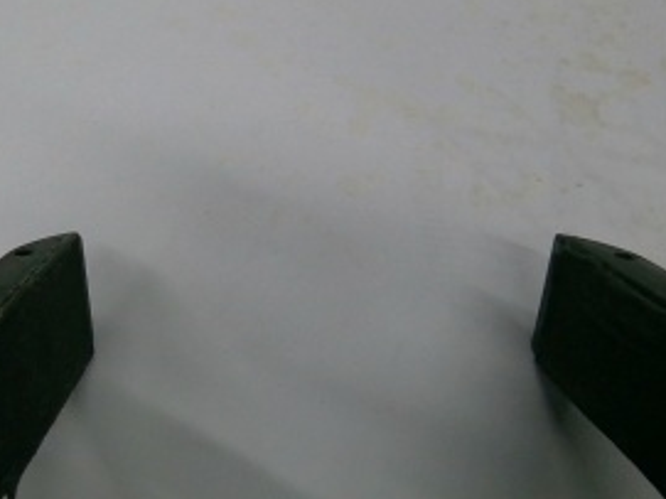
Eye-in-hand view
distance from camera to the point at [3, 308] (inches): 2.7
depth diff the point at [133, 97] - the point at [549, 436] (inches): 0.9
the point at [605, 424] camera depth (inches): 3.5
